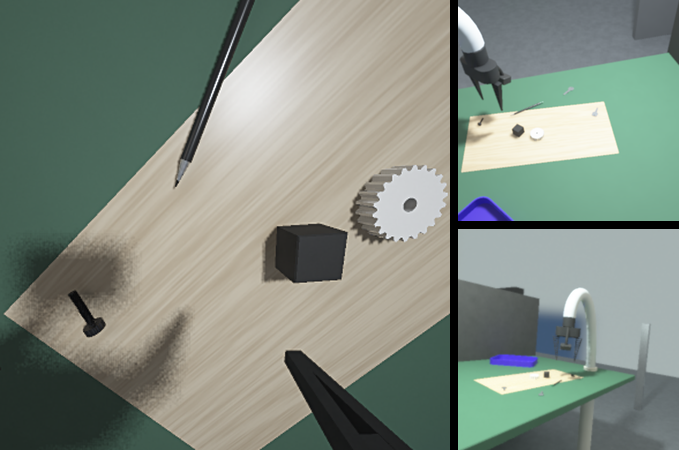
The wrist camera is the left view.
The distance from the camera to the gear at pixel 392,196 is 16.6 cm.
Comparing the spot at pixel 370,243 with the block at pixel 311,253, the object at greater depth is the spot at pixel 370,243.
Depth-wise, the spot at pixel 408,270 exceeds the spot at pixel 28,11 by 7.9 cm.
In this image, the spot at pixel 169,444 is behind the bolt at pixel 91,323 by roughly 4.2 cm.
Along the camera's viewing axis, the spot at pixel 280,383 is 19.6 cm out.
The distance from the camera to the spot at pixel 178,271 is 16.0 cm.
